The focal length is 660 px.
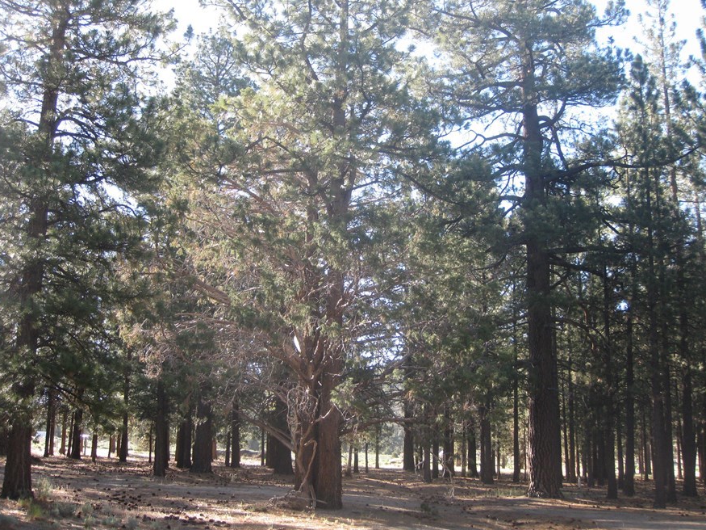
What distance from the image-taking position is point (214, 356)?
48.4ft

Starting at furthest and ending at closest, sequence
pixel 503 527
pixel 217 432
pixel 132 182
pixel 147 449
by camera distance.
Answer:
pixel 147 449 → pixel 217 432 → pixel 503 527 → pixel 132 182

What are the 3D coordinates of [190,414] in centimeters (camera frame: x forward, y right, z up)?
(2341, -574, -524)

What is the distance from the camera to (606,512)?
18.0 meters

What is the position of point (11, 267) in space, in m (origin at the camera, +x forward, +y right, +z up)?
(11.78, -6.06, -0.04)

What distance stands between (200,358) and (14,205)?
16.9 ft

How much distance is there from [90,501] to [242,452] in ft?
207

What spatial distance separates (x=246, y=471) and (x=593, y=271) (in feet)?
64.8

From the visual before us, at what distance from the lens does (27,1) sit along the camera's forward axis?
12.8m

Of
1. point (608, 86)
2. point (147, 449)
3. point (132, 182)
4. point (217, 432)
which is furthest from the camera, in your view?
point (147, 449)

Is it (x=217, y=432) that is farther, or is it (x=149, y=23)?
(x=217, y=432)

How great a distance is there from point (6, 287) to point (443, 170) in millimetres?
9582

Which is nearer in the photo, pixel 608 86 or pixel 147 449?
pixel 608 86

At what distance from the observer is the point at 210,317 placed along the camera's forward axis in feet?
51.2

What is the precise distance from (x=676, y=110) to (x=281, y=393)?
17.1 m

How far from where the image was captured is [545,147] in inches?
836

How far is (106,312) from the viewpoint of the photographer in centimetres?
1285

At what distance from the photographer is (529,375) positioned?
20.3 m

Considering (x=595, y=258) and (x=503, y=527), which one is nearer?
(x=503, y=527)

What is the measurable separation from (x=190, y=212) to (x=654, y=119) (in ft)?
51.6

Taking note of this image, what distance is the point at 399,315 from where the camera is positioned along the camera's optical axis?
45.0 ft

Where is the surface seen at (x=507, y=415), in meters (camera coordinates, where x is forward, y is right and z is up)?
(21.13, 4.94, -4.80)

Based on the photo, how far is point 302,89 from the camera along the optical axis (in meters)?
14.3
